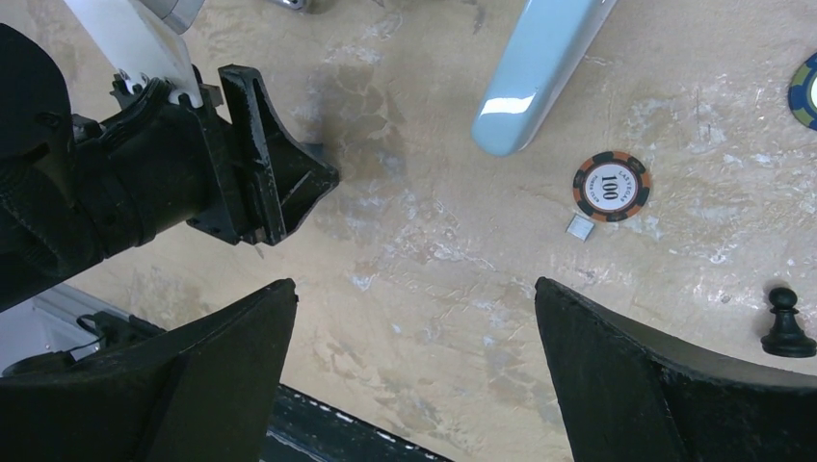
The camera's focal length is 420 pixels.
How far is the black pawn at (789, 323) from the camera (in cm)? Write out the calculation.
Actual size ≈ 3.4 cm
Edges: (789, 288), (789, 357)
Apparent size = 357 - 288 = 69 px
Depth = focal length * actual size / apparent size = 420 * 3.4 / 69 = 20.7 cm
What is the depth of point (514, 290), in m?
0.280
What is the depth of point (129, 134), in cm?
19.7
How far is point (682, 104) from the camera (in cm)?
21.0
